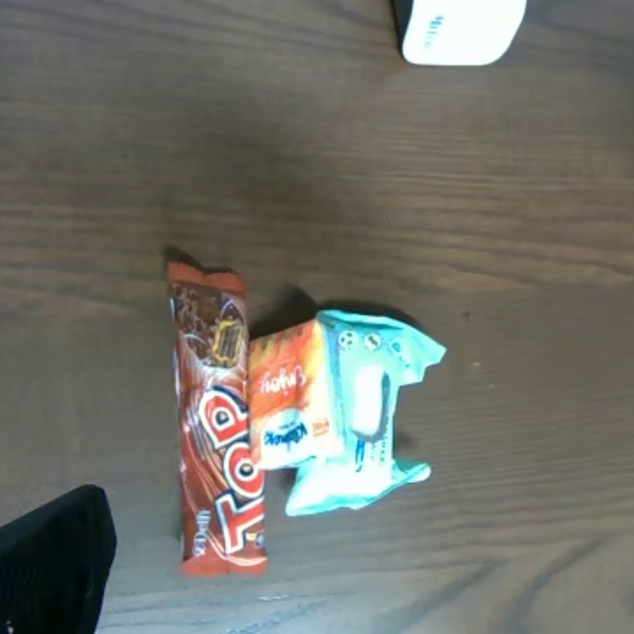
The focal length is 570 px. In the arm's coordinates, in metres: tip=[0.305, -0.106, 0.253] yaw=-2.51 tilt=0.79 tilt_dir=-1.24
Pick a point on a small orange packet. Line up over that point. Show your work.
Small orange packet: pixel (294, 434)
Spot straight below the gripper: (259, 498)
Gap right in the image ≈ 0.013 m
Gap up in the image ≈ 0.034 m
Image right, in the arm's axes = (cos(yaw), sin(yaw)) = (cos(-2.51), sin(-2.51)) = (-0.807, -0.590)
Image up, in the arm's axes = (-sin(yaw), cos(yaw)) = (0.590, -0.807)
Move = gap right · image right + gap up · image up = 0.013 · (-0.807, -0.590) + 0.034 · (0.590, -0.807) = (0.010, -0.035) m
New position = tip + move = (0.305, -0.106) + (0.010, -0.035) = (0.315, -0.141) m
Distance to move = √(0.010² + (-0.035)²) = 0.036 m
Lined up before moving (within 0.02 m)? 0.036 ≥ 0.02, so no
